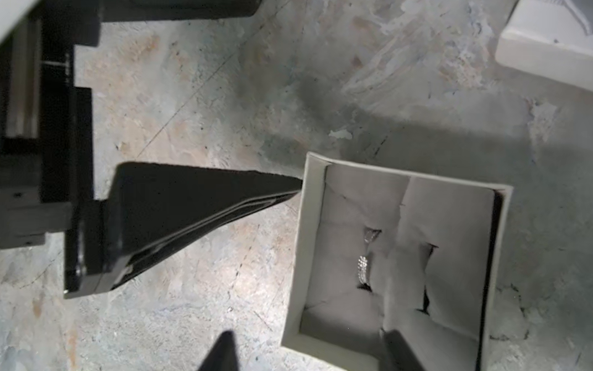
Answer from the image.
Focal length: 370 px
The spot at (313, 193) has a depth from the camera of 16.2 centimetres.
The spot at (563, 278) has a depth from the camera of 14.2 centimetres.
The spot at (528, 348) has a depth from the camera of 14.7 centimetres.
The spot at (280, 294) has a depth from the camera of 18.9 centimetres.
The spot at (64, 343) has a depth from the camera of 25.3 centimetres.
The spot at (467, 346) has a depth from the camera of 13.3 centimetres.
